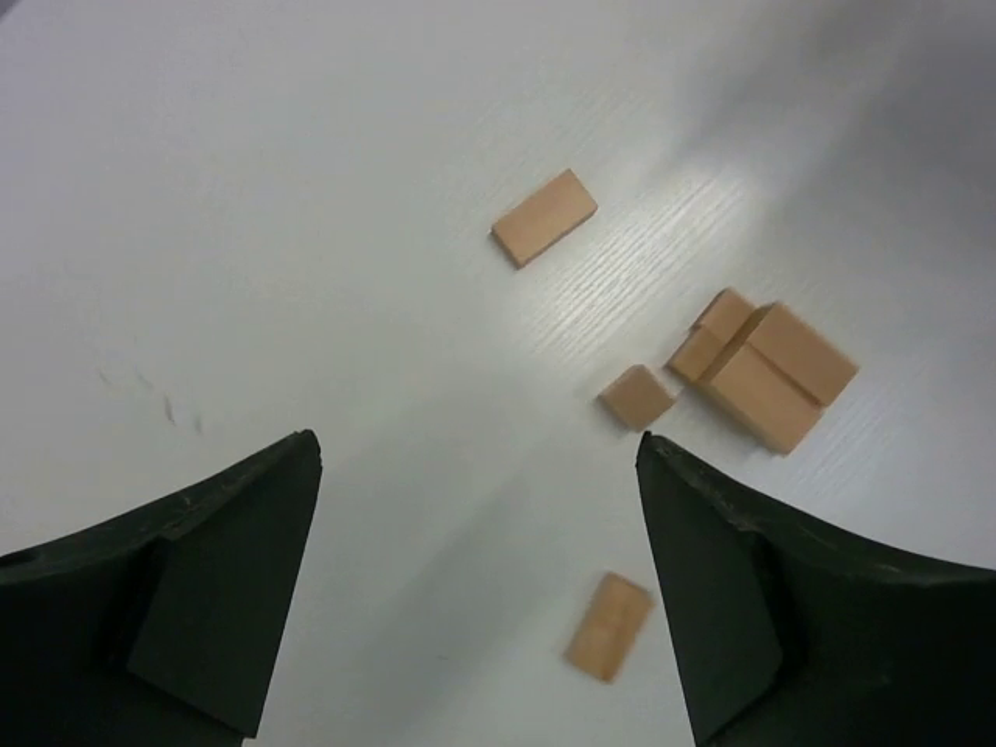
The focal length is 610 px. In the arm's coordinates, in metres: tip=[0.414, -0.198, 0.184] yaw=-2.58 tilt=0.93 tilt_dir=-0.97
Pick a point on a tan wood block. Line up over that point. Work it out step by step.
Tan wood block: at (696, 354)
Going straight down, the gripper lands at: (506, 430)
Error right in the picture ≈ 0.096 m
Error up in the picture ≈ 0.038 m
Picture right, in the arm's axes = (cos(yaw), sin(yaw)) = (cos(-2.58), sin(-2.58)) = (-0.846, -0.533)
Picture up, in the arm's axes = (-sin(yaw), cos(yaw)) = (0.533, -0.846)
Move = error right · picture right + error up · picture up = 0.096 · (-0.846, -0.533) + 0.038 · (0.533, -0.846) = (-0.061, -0.083) m
Target = tip + move = (0.414, -0.198) + (-0.061, -0.083) = (0.353, -0.281) m
Distance to move = √((-0.061)² + (-0.083)²) = 0.103 m
Lined up to begin with (within 0.02 m)? 0.103 ≥ 0.02, so no
